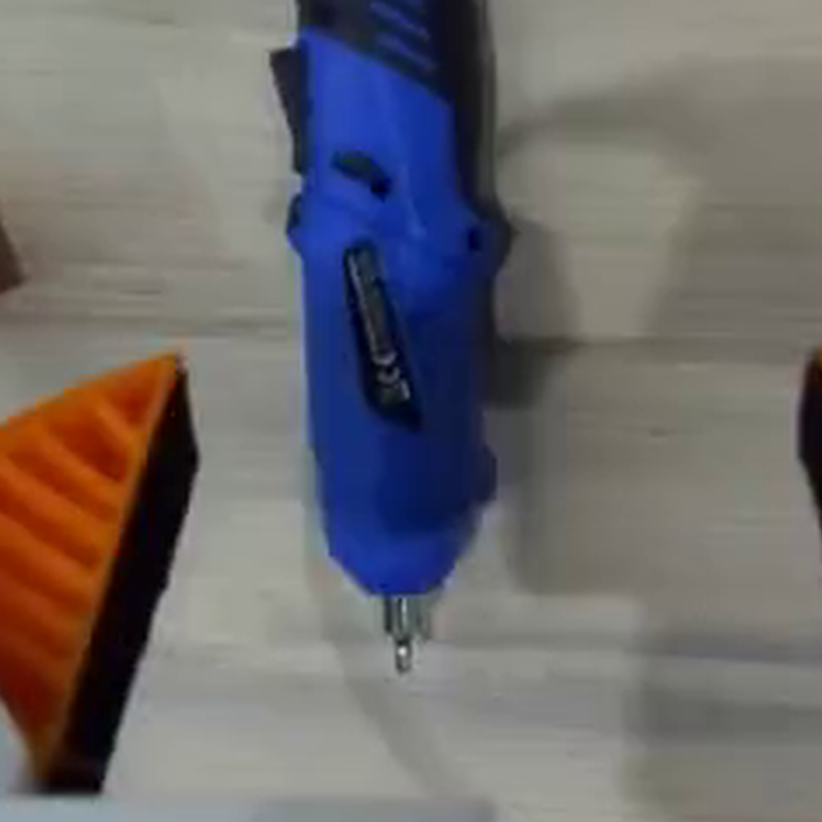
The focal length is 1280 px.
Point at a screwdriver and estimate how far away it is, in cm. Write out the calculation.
Position in the image: (383, 243)
Edges: (296, 254), (505, 236)
Size in pixels = sqrt((505 - 296)^2 + (254 - 236)^2) = 210 px
True size: about 5.6 cm
Distance from the camera = focal length * true size / size in pixels = 1280 * 5.6 / 210 = 34.1 cm
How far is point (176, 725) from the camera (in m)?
0.387
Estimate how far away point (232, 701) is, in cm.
38.6
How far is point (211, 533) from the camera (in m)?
0.382
